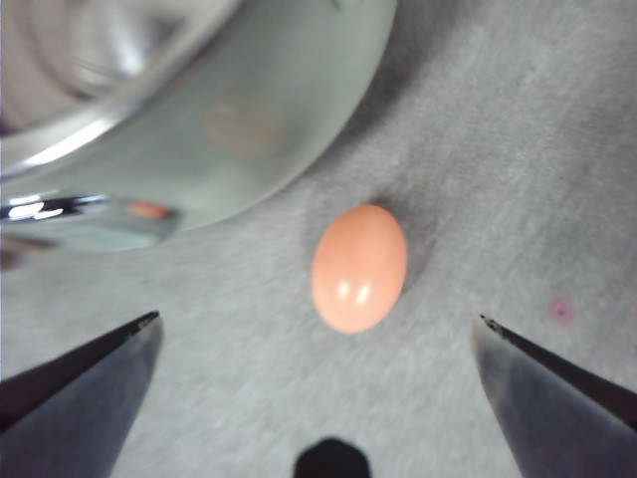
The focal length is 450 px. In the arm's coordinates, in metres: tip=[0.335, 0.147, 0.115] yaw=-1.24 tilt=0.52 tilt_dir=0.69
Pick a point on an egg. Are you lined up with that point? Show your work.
Egg: at (359, 268)
Where the gripper would land: (353, 312)
Offset right in the image ≈ 0.003 m
Offset up in the image ≈ 0.019 m
Image right, in the arm's axes = (cos(yaw), sin(yaw)) = (cos(-1.24), sin(-1.24)) = (0.325, -0.946)
Image up, in the arm's axes = (-sin(yaw), cos(yaw)) = (0.946, 0.325)
Move = offset right × image right + offset up × image up = 0.003 × (0.325, -0.946) + 0.019 × (0.946, 0.325) = (0.019, 0.003) m
New position = tip + move = (0.335, 0.147) + (0.019, 0.003) = (0.354, 0.150) m
Length of the move = √(0.019² + 0.003²) = 0.019 m
Lined up (within 0.02 m)? 0.019 < 0.02, so yes
